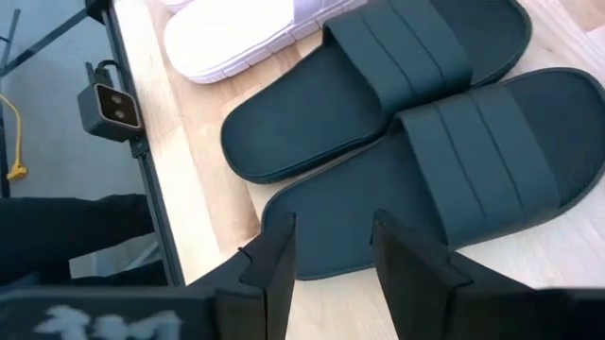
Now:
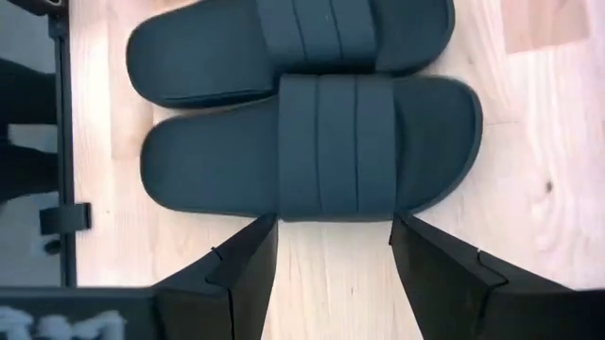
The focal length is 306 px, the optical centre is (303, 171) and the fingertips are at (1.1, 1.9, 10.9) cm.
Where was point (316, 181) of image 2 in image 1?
[475, 197]
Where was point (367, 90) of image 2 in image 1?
[487, 100]
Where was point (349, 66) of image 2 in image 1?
[449, 89]
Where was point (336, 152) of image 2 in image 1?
[483, 164]
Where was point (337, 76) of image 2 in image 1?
[451, 99]
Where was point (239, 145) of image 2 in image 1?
[363, 193]
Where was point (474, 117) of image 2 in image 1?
[596, 92]
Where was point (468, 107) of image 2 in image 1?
[584, 85]
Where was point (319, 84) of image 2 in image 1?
[439, 109]
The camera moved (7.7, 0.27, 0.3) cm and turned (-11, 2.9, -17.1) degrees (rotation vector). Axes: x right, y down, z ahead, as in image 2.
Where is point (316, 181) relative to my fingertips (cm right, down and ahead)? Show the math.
In image 1: (475, 197)
Lens distortion: small
Without the rotation = (475, 197) rotated by (11, -2.9, 17.1) degrees = (447, 184)
Shift in x = 447 - 316 = 131 px
Pixels from centre = 447 - 303 = 144 px
Depth = (focal length * move right - pixels from centre * move ahead) / shift = (306 * 7.7 - 144 * 0.3) / 131 = (2356.2 - 43.2) / 131 = 2313 / 131 = 17.7 cm
Right of the camera = (x - centre x) * depth / focal length = (316 - 303) * 17.7 / 306 = 0.8 cm
Down from the camera = (y - centre y) * depth / focal length = (181 - 171) * 17.7 / 306 = 0.6 cm
From the fingertips = (right, down, depth) - fingertips = (0.8, 0.6, 17.7) - (1.1, 1.9, 10.9) = (-0.3, -1.3, 6.8) cm
If I closed now, would that point be between the fingertips? no
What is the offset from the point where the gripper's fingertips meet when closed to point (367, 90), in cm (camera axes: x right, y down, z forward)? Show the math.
In image 1: (487, 100)
Lens distortion: small
Without the rotation = (487, 100) rotated by (11, -2.9, 17.1) degrees = (496, 96)
Shift in x = 496 - 367 = 129 px
Pixels from centre = 496 - 303 = 193 px
Depth = (focal length * move right - pixels from centre * move ahead) / shift = (306 * 7.7 - 193 * 0.3) / 129 = (2356.2 - 57.9) / 129 = 2298.3 / 129 = 17.8 cm
Right of the camera = (x - centre x) * depth / focal length = (367 - 303) * 17.8 / 306 = 3.7 cm
Down from the camera = (y - centre y) * depth / focal length = (90 - 171) * 17.8 / 306 = -4.7 cm
From the fingertips = (right, down, depth) - fingertips = (3.7, -4.7, 17.8) - (1.1, 1.9, 10.9) = (2.6, -6.6, 6.9) cm
If I closed now, would that point be between the fingertips? no
